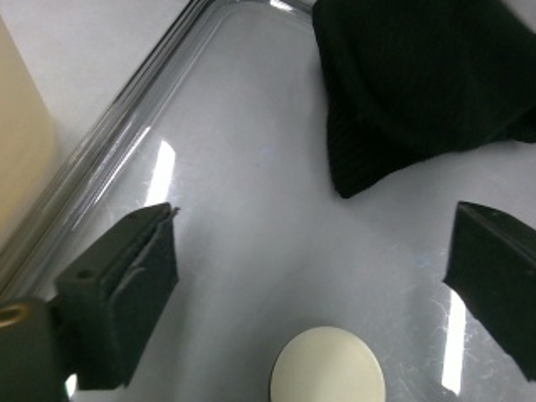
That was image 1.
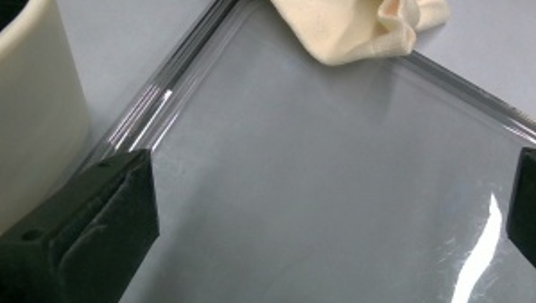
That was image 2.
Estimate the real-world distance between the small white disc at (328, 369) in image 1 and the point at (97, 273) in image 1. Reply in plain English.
Straight-line distance, the small white disc at (328, 369) in image 1 to the point at (97, 273) in image 1: 7.6 centimetres.
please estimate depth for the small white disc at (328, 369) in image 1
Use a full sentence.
The camera sees the small white disc at (328, 369) in image 1 at a depth of 10.9 centimetres.
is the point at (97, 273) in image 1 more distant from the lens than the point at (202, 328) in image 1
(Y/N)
N
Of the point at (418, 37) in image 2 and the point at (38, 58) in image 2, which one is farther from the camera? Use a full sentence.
In terms of distance to the camera, between the point at (38, 58) in image 2 and the point at (418, 37) in image 2 the larger belongs to the point at (418, 37) in image 2.
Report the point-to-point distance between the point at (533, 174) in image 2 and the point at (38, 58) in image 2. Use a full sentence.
Measured in 3D, the distance from the point at (533, 174) in image 2 to the point at (38, 58) in image 2 is 10.8 centimetres.
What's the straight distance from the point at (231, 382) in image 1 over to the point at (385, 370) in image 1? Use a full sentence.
Measured in 3D, the distance from the point at (231, 382) in image 1 to the point at (385, 370) in image 1 is 4.9 centimetres.
